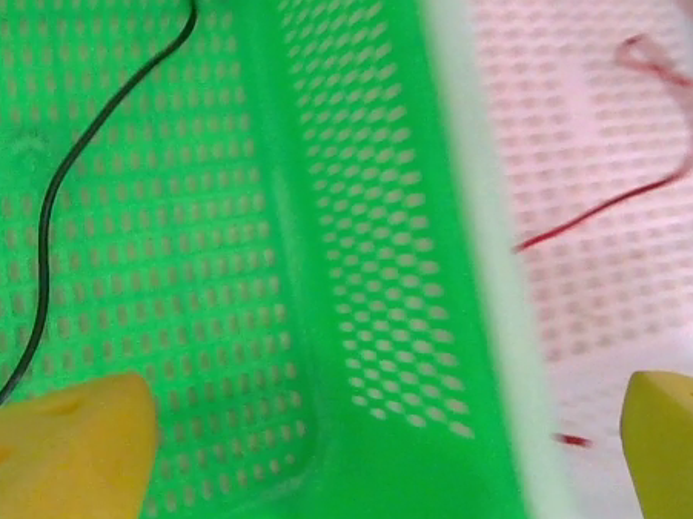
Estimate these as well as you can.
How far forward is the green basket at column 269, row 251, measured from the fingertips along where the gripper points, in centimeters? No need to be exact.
approximately 14 centimeters
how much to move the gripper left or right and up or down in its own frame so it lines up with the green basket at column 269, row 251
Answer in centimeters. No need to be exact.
5 centimeters left and 6 centimeters down
